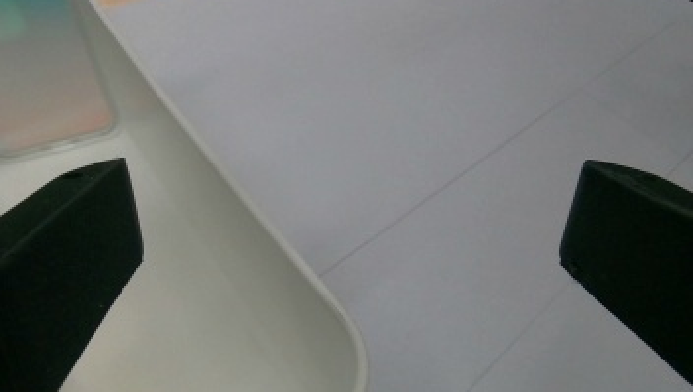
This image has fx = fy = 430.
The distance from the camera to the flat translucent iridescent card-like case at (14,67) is 23 cm.
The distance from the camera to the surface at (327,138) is 30 cm.
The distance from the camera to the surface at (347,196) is 27 cm.
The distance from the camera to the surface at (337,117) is 31 cm.
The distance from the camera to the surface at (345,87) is 33 cm.
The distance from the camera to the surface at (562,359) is 23 cm.
